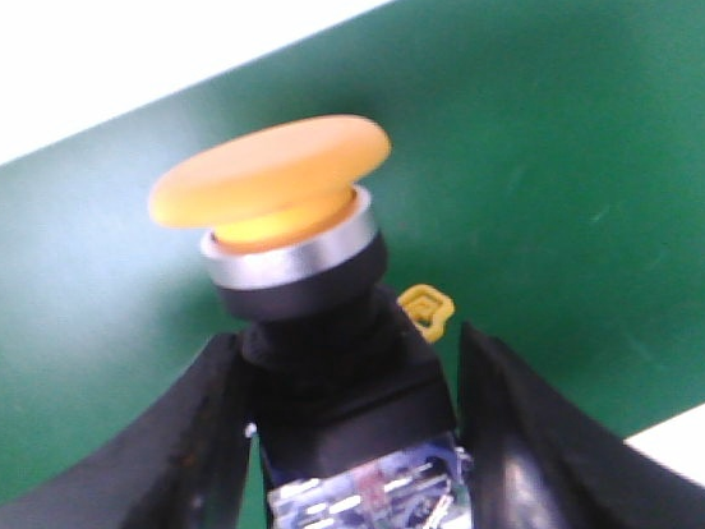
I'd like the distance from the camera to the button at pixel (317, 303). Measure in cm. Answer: Roughly 10.4 centimetres.
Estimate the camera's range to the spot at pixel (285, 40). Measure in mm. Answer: 156 millimetres or so.
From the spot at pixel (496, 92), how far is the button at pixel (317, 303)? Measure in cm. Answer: Roughly 9.0 centimetres.
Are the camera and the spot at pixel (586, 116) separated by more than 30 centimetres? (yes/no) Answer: No.
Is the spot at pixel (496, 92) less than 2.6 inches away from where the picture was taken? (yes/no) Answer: No.
